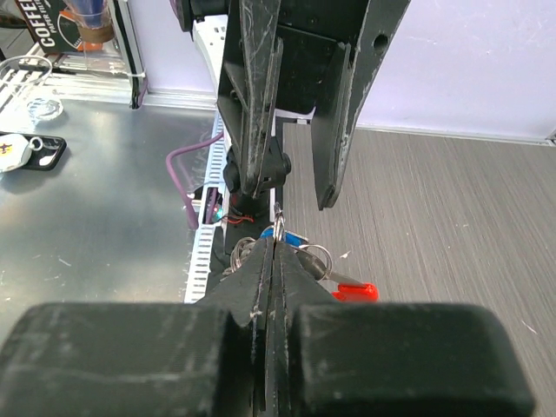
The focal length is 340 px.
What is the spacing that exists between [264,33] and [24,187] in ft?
1.92

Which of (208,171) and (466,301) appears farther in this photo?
(208,171)

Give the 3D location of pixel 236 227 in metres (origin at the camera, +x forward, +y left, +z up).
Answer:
(0.550, 0.069, -0.031)

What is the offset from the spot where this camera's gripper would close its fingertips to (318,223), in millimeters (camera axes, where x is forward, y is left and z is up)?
(430, -69, -9)

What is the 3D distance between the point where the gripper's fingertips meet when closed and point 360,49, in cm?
10.1

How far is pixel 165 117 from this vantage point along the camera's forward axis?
69.9 cm

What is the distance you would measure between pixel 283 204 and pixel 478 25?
50.0 centimetres

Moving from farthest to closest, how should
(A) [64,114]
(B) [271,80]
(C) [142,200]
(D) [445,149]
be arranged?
(D) [445,149]
(A) [64,114]
(C) [142,200]
(B) [271,80]

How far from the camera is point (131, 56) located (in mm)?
662

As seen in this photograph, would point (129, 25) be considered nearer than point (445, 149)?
Yes

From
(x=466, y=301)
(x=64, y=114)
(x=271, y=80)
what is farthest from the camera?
(x=64, y=114)

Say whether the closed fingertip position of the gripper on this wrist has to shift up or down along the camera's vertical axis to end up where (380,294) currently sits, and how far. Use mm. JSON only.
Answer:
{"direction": "down", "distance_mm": 113}

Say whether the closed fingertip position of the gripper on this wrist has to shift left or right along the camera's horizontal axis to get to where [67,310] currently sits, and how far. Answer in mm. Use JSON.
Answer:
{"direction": "left", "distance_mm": 19}

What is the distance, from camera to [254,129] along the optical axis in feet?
0.50

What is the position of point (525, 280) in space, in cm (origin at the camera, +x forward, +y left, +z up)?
(55.2, -40.3, -11.8)

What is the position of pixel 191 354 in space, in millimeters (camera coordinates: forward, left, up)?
(37, 10, -16)

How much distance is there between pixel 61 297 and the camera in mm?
458

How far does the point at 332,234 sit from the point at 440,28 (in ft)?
1.47

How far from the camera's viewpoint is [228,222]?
1.814ft

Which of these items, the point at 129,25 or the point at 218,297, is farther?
the point at 129,25

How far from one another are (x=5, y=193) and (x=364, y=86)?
62.4 cm

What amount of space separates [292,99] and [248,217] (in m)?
0.36

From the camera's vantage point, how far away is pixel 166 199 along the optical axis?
57.4 cm

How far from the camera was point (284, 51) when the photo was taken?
0.19 metres

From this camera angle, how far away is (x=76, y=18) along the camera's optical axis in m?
0.69

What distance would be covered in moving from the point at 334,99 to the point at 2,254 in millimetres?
546

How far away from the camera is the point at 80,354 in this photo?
31 mm
